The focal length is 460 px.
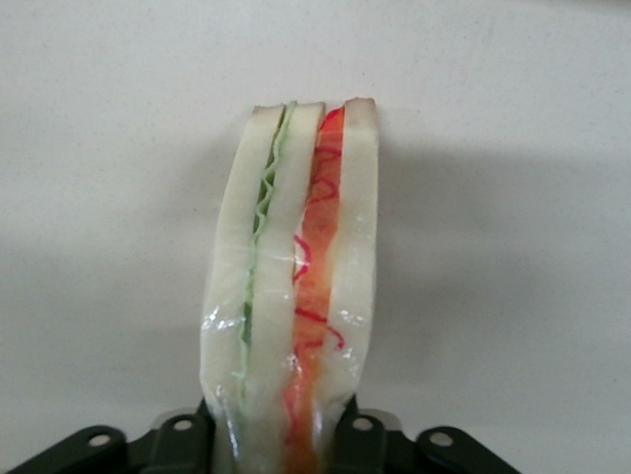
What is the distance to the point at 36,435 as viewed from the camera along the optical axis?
22.2 centimetres

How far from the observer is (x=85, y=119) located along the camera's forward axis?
0.569ft

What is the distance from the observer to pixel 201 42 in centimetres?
16.5

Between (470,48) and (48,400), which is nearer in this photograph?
(470,48)

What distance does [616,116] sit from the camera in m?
0.175

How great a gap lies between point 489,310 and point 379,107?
0.335 feet

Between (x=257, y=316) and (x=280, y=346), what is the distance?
11 millimetres

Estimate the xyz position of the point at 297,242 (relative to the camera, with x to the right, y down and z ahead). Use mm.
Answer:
(-5, 2, 134)

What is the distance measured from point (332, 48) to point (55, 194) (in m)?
0.123

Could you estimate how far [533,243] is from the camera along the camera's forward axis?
0.629 feet

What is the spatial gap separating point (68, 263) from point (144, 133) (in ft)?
0.218

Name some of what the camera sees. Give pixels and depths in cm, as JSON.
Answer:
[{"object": "sandwich", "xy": [296, 296], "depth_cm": 12.7}, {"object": "tray floor", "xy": [530, 248], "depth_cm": 19.2}]

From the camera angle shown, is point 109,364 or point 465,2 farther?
point 109,364

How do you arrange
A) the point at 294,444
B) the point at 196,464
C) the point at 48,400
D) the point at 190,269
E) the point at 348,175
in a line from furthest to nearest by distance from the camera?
the point at 48,400 > the point at 190,269 > the point at 348,175 > the point at 294,444 > the point at 196,464

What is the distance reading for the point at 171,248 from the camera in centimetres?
19.1

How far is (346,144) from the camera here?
154 mm

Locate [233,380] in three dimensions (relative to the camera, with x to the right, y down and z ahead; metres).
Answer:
(-0.022, 0.039, 0.122)

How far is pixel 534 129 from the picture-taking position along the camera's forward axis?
0.176 meters
